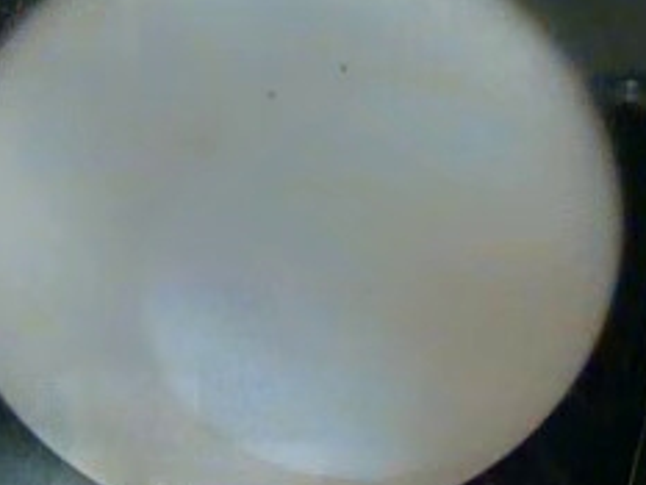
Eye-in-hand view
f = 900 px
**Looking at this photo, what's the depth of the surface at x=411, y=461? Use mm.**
around 93mm

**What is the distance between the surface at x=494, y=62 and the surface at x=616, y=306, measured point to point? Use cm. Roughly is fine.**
around 3cm

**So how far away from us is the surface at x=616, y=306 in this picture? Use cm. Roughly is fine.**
around 9cm

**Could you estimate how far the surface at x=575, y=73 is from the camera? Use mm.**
around 82mm

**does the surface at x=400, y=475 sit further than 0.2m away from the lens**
no

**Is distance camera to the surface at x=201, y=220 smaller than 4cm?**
no

